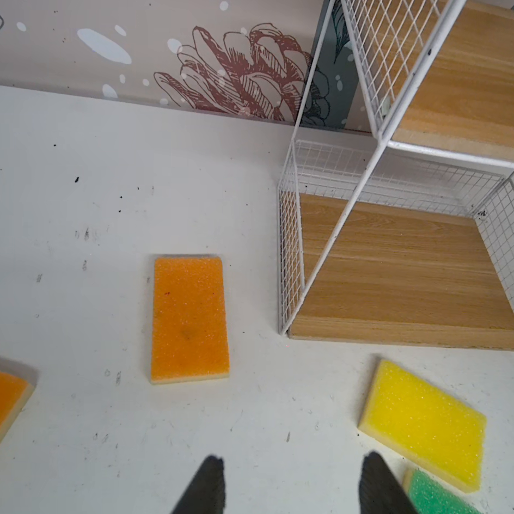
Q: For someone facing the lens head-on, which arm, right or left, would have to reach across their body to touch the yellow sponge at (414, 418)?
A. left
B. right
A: B.
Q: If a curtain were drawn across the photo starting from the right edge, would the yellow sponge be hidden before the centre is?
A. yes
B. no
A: A.
